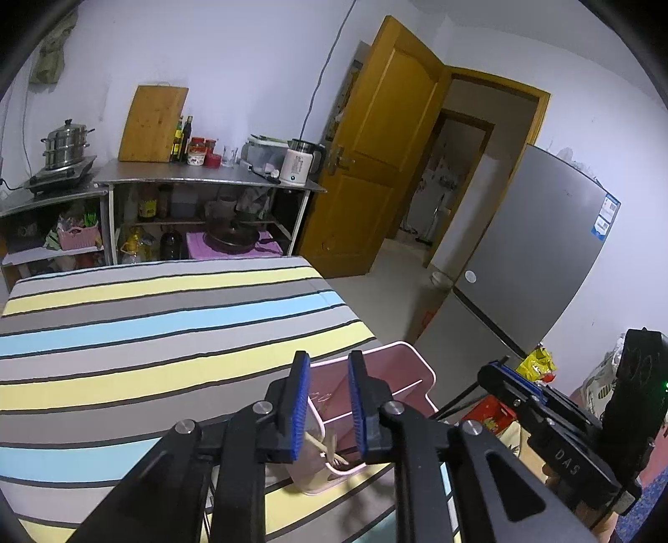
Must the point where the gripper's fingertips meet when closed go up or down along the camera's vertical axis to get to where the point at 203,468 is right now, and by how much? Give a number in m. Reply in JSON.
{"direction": "down", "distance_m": 0.018}

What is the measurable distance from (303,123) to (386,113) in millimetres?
551

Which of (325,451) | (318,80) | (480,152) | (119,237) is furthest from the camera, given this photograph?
(480,152)

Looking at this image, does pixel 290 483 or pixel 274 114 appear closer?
pixel 290 483

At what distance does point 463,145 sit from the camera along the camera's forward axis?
8.986 feet

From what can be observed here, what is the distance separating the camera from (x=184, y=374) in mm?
298

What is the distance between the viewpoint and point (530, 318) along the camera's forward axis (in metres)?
0.82

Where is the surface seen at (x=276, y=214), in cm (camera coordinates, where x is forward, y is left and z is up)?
(164.4, 37.0, 52.3)

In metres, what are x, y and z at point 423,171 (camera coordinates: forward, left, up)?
(3.137, -1.283, 1.686)

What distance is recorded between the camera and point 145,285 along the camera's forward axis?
0.39 metres

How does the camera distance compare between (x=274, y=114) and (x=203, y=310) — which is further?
(x=274, y=114)

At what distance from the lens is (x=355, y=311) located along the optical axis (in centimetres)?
181.3

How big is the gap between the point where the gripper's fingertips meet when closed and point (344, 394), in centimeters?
16.2

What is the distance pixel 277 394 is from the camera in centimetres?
9.0

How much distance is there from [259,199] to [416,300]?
1.60 m

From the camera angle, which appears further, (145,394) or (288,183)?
(288,183)

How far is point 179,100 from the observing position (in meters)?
0.89

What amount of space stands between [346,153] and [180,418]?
1520 millimetres

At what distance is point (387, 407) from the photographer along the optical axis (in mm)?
77

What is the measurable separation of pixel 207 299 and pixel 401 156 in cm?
173.5

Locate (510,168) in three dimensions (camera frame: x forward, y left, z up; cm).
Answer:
(201.7, -192.3, 132.4)

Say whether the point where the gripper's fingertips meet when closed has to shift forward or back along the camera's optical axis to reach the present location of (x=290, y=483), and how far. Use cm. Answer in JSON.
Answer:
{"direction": "forward", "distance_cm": 10.4}

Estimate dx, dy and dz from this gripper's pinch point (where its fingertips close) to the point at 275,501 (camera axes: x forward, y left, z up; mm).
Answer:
(78, 61, -197)

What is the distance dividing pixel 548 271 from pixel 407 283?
1.73 m

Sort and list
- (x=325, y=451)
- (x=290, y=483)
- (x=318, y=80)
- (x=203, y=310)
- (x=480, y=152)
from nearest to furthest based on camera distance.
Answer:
1. (x=325, y=451)
2. (x=290, y=483)
3. (x=203, y=310)
4. (x=318, y=80)
5. (x=480, y=152)

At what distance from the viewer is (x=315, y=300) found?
539 mm

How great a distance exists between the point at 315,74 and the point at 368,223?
1.19 metres
